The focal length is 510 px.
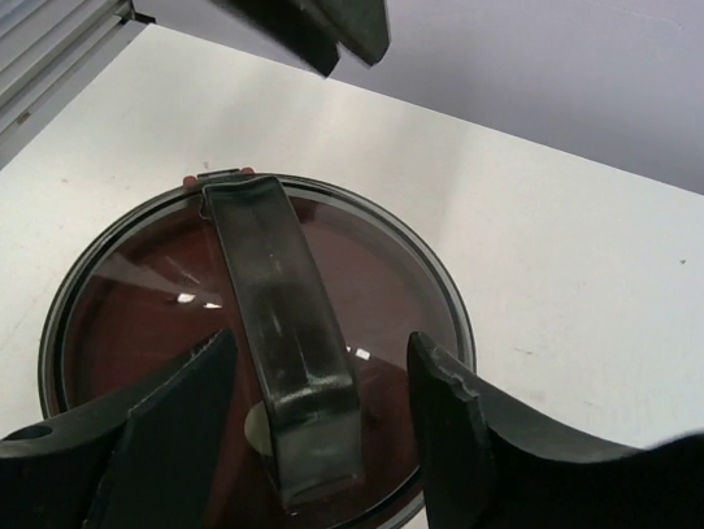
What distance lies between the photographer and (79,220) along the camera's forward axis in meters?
0.362

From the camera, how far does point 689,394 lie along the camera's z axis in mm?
354

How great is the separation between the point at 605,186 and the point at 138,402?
478 mm

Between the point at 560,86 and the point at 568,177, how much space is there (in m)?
0.095

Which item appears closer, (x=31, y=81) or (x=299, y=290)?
(x=299, y=290)

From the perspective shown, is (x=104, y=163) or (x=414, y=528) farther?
(x=104, y=163)

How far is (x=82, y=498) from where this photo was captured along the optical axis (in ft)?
0.200

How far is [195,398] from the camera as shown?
108 millimetres

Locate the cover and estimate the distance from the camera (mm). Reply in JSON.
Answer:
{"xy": [374, 273], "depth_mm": 185}

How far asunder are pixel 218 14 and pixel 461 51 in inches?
9.87

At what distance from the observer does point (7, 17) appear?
0.482 metres

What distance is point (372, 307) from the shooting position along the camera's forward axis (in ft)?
0.588

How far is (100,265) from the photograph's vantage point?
6.98 inches

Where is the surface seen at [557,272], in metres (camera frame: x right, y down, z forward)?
(0.162, 0.006, 0.402)

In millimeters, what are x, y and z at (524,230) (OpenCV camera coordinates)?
(141, -27, 422)

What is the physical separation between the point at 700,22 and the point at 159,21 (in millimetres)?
520

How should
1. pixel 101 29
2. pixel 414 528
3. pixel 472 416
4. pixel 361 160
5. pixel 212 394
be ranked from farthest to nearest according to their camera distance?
pixel 101 29, pixel 361 160, pixel 414 528, pixel 212 394, pixel 472 416

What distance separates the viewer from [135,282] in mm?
179
